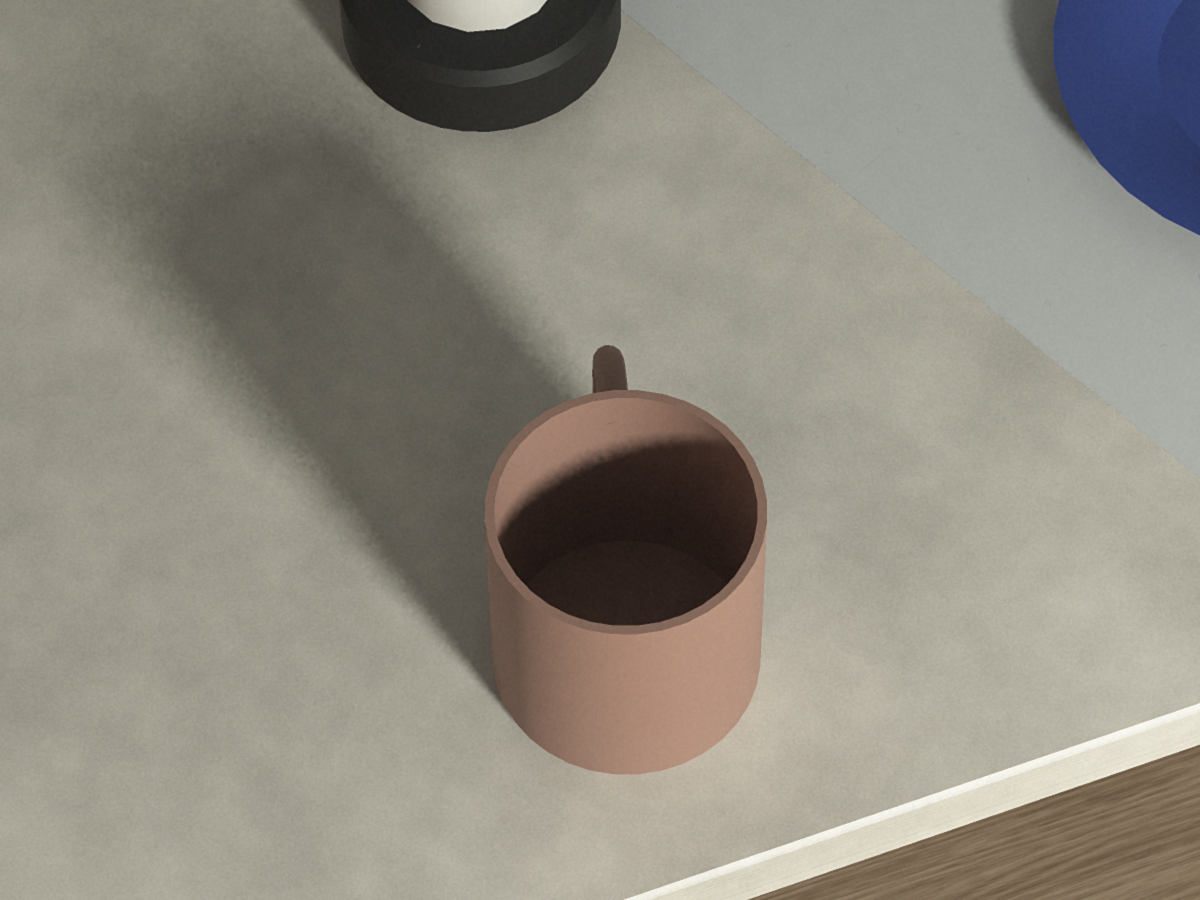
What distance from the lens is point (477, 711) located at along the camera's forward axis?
4.973ft

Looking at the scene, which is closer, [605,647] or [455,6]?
[605,647]

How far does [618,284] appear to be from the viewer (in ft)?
5.249

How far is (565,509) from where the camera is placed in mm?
1516

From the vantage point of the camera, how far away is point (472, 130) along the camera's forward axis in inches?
64.04

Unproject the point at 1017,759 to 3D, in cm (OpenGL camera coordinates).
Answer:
(13.5, -10.0, -150.5)

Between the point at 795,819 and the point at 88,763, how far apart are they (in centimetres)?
22.9

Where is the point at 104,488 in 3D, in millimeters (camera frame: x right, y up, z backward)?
(-166, -13, -1560)

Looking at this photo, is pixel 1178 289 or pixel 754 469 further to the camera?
pixel 1178 289

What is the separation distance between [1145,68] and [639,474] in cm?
26.3

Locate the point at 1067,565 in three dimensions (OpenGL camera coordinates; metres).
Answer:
(0.155, -0.038, -1.542)

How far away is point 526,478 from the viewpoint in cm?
147.9

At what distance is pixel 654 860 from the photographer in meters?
1.488

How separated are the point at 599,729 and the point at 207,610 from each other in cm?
14.6

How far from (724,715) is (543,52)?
255 millimetres

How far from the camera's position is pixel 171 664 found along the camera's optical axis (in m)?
1.525

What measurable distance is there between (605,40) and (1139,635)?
0.286 meters

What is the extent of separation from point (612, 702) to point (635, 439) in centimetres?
8.7

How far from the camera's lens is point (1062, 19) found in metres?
1.636

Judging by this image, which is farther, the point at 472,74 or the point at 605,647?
the point at 472,74

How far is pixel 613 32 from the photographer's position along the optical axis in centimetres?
163.3
